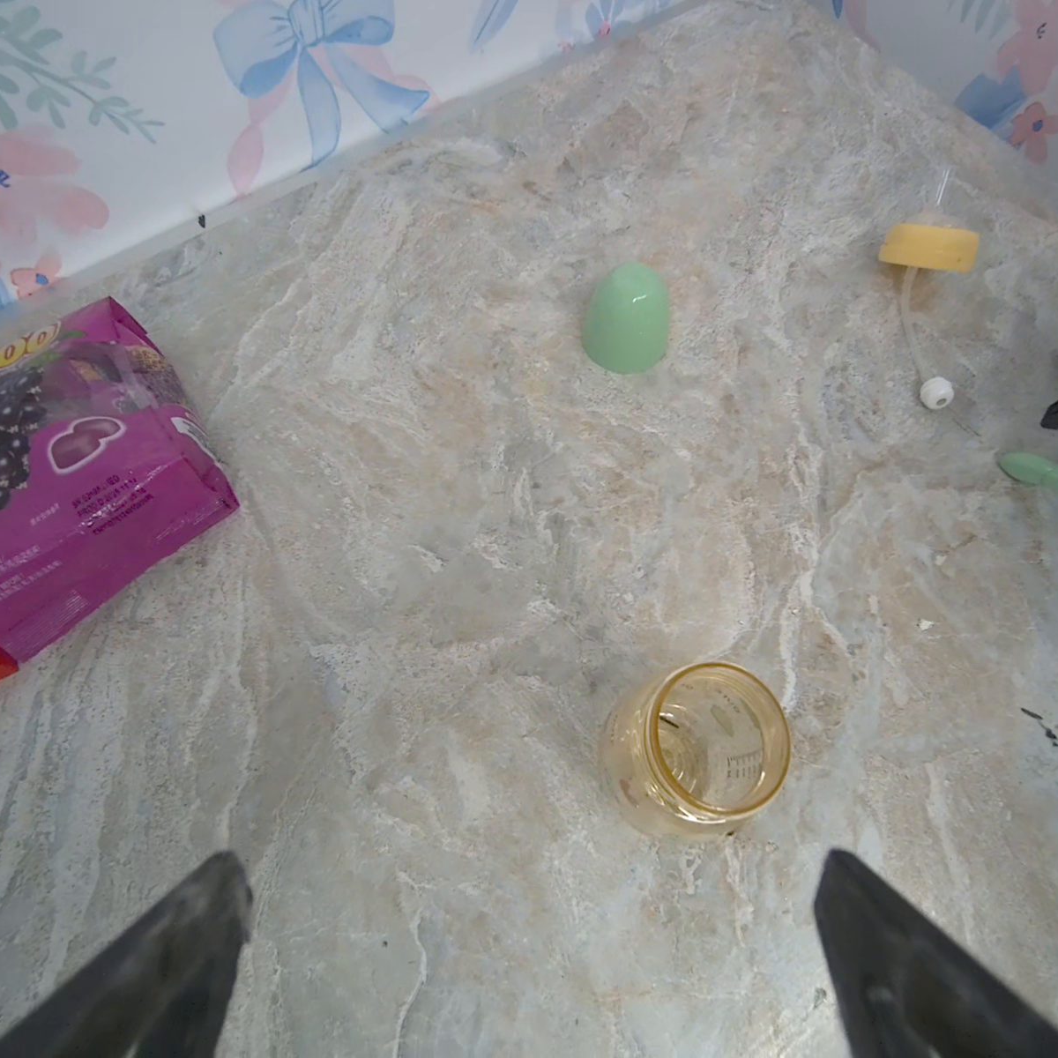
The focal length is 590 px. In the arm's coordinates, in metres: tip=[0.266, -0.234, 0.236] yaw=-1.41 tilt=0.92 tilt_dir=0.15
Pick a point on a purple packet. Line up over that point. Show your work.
Purple packet: at (63, 479)
Going straight down, the gripper lands at: (535, 851)
Error right in the picture: about -0.236 m
Error up in the picture: about 0.160 m
Picture right, in the arm's axes = (cos(yaw), sin(yaw)) = (cos(-1.41), sin(-1.41)) = (0.160, -0.987)
Picture up, in the arm's axes = (-sin(yaw), cos(yaw)) = (0.987, 0.160)
Move = error right * picture right + error up * picture up = -0.236 * (0.160, -0.987) + 0.160 * (0.987, 0.160) = (0.120, 0.259) m
Goal = tip + move = (0.266, -0.234) + (0.120, 0.259) = (0.386, 0.025) m
Length of the move = sqrt(0.120^2 + 0.259^2) = 0.285 m
Lined up before moving (within 0.02 m)? 0.285 >= 0.02, so no
